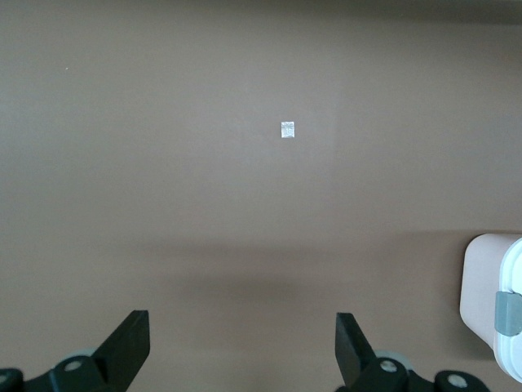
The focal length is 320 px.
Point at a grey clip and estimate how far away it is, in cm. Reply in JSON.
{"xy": [508, 312], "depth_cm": 46.8}
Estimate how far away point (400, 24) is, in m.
0.57
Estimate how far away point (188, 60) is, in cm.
57.1
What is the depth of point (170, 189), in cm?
59.1
